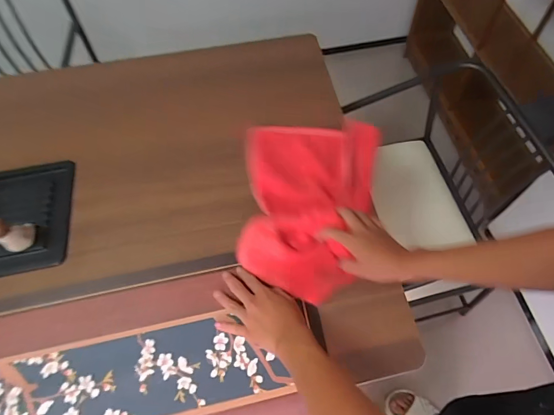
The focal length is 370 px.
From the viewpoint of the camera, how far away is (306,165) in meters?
0.70

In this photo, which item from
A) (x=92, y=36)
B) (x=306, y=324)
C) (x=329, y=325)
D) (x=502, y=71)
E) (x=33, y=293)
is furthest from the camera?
(x=92, y=36)

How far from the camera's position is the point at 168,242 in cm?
67.5

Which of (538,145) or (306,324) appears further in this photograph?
(538,145)

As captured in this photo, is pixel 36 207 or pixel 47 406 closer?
pixel 47 406

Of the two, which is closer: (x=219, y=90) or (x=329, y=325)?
(x=329, y=325)

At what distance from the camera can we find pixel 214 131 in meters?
0.78

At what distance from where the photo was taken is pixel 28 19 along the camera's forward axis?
1.25 metres

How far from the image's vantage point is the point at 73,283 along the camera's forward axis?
0.65m

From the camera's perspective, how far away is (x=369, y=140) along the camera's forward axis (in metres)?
0.73

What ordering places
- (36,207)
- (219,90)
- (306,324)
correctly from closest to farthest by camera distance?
(306,324) < (36,207) < (219,90)

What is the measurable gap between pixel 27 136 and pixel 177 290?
1.669 feet

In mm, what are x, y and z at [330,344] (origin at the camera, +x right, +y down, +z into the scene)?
(82, 208, 548)

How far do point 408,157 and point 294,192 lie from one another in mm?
540

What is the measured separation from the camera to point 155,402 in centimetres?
54.7

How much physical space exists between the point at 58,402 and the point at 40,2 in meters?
1.23

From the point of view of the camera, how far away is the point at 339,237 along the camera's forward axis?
576 millimetres

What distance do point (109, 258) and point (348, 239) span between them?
41.5 cm

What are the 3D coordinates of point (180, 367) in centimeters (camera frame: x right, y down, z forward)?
(-14.3, 24.1, 56.7)

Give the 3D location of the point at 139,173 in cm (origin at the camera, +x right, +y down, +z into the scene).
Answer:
(-26.9, -6.7, 75.8)

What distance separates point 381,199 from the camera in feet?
3.23

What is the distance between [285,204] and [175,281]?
8.82 inches

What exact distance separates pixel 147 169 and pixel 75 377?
377mm
